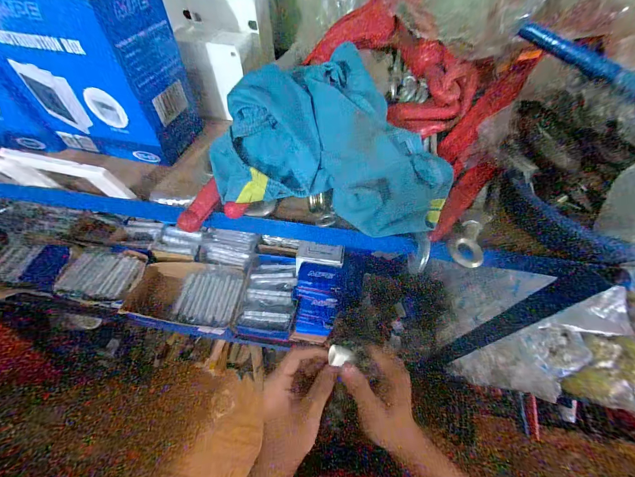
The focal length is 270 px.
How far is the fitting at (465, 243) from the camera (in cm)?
26.0
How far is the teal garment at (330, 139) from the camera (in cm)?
27.5
